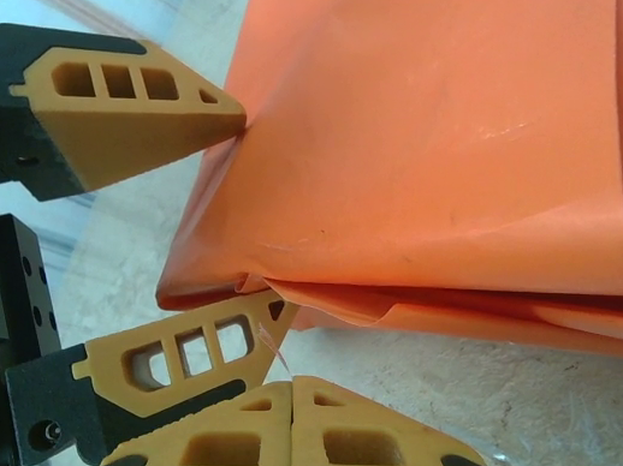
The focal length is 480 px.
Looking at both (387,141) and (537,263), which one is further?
(387,141)

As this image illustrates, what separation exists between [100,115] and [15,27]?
0.098 feet

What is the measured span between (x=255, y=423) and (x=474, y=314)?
0.04 meters

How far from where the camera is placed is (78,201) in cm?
63.1

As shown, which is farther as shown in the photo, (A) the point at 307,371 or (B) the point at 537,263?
(A) the point at 307,371

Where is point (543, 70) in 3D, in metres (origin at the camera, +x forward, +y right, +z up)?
(0.071, 0.034, 0.024)

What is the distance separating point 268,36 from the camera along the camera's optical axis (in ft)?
0.55

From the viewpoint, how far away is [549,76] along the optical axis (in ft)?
0.23

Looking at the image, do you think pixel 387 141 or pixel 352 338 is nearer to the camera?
pixel 387 141

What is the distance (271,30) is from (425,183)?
113 mm

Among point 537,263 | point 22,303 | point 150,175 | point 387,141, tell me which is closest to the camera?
point 537,263

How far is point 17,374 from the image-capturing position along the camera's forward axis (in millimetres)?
98

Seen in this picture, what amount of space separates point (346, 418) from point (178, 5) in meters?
0.71

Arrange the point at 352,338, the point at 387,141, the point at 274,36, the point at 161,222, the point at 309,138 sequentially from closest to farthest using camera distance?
the point at 387,141 → the point at 309,138 → the point at 274,36 → the point at 352,338 → the point at 161,222

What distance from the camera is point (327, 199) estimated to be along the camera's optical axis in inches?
3.84

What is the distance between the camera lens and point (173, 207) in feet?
1.25

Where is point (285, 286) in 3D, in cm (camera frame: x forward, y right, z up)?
(10.3, -0.6, -1.2)

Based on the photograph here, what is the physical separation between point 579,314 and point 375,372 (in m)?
0.11

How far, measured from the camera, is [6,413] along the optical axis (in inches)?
4.27

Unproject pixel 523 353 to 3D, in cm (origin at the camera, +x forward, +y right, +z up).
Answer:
(13.4, 5.9, -3.4)

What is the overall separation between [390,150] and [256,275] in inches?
1.74

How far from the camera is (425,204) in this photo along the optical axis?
78mm

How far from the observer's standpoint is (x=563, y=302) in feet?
0.24
